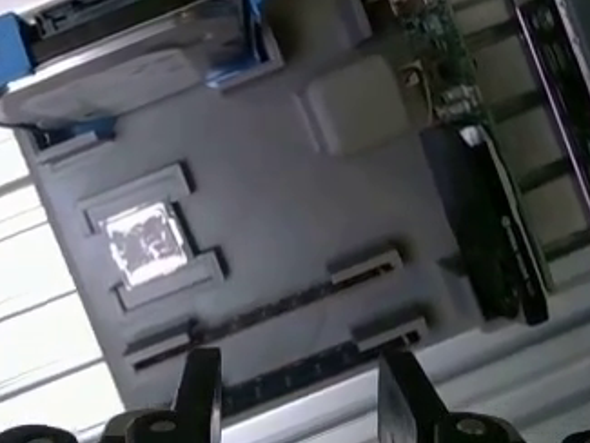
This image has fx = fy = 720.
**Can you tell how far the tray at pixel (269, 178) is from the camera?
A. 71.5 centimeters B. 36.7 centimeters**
B. 36.7 centimeters

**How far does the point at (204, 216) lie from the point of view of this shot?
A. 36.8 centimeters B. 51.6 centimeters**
A. 36.8 centimeters

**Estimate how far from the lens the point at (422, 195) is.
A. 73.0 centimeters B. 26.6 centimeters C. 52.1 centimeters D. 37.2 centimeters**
D. 37.2 centimeters

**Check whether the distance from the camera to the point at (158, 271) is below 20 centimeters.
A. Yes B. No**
B. No

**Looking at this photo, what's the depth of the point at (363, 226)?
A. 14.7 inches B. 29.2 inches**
A. 14.7 inches

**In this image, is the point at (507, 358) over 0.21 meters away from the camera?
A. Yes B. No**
A. Yes

